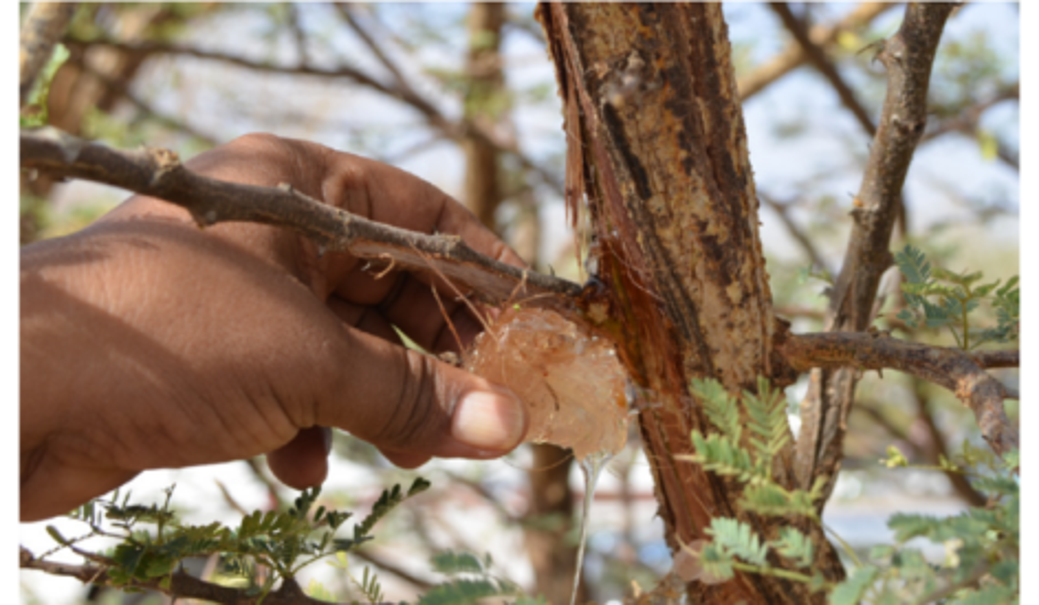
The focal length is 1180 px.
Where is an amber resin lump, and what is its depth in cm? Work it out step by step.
Pixel: (558, 379)
Opposite edges: (496, 322), (624, 441)
Size in pixels = sqrt((624 - 496)^2 + (441 - 322)^2) = 175 px
Real size ≈ 5.0 cm
Depth = focal length * real size / size in pixels = 1180 * 5.0 / 175 = 33.7 cm
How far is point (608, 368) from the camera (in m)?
0.34
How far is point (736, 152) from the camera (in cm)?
29.6
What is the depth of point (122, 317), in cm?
26.9
